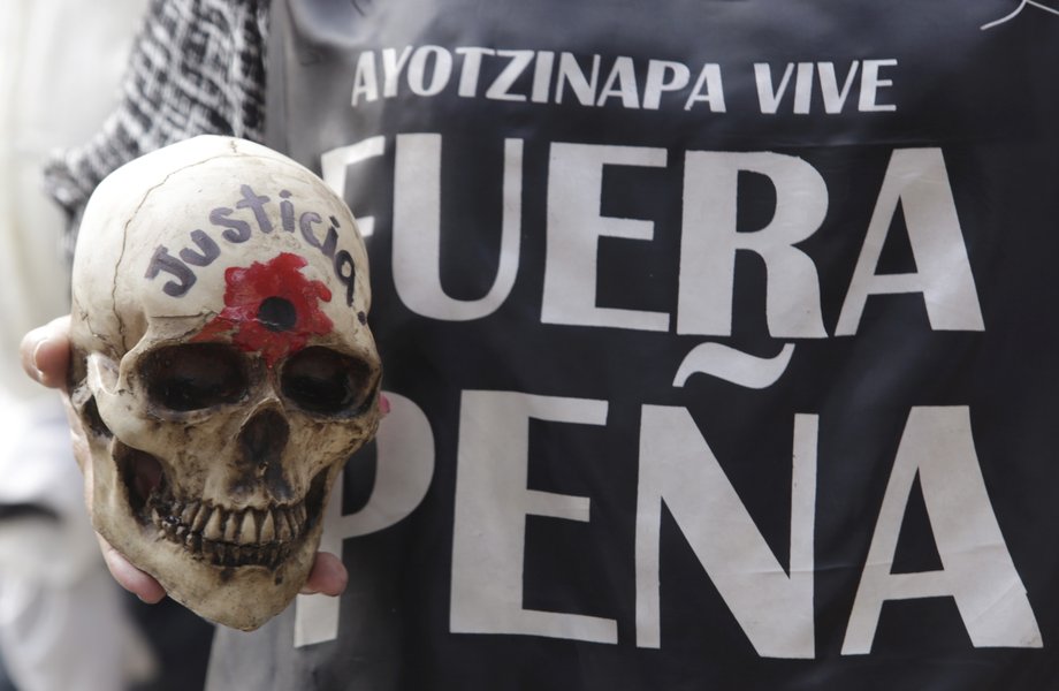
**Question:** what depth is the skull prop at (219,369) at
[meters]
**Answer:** 0.731

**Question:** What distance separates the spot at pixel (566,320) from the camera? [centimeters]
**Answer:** 81.0

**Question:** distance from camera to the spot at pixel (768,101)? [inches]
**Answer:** 31.3

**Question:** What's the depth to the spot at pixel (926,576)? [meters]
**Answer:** 0.789

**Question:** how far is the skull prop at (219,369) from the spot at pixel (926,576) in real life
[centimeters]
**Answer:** 28.6

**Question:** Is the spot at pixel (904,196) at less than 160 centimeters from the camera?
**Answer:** Yep

